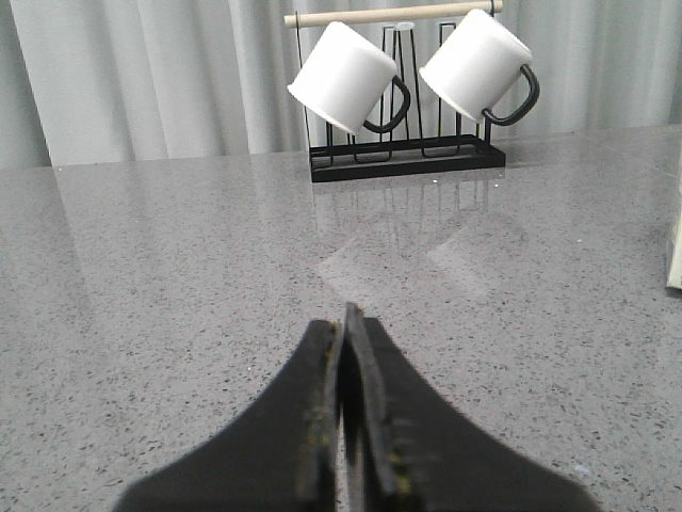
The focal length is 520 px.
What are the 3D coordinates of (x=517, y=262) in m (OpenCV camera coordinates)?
(0.124, 0.022, 0.370)

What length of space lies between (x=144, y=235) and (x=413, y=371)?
43.3cm

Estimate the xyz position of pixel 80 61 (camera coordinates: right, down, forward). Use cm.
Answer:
(-36.0, -23.5, 72.5)

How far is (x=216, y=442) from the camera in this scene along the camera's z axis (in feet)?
0.222

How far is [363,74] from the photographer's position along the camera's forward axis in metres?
0.528

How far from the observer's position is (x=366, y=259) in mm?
394

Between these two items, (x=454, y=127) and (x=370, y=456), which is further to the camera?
(x=454, y=127)

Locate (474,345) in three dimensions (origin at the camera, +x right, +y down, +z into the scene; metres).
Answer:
(0.071, 0.060, 0.280)

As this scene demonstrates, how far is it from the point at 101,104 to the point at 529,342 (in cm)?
68.8

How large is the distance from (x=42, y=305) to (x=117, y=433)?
0.166 metres

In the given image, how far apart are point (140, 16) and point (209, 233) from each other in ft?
1.339

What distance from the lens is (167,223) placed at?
19.98 inches

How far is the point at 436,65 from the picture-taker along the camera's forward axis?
1.847ft

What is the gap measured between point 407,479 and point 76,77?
2.652ft

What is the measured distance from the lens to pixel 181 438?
230 mm

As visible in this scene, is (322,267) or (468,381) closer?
(468,381)

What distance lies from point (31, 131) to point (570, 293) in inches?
30.04

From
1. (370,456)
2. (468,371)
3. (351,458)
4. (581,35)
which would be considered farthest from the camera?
(581,35)

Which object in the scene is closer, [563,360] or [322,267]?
[563,360]

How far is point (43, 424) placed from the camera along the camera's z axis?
0.246 metres

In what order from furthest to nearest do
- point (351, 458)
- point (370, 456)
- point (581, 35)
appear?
point (581, 35) > point (351, 458) > point (370, 456)

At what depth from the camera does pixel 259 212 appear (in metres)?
0.519

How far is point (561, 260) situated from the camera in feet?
1.209
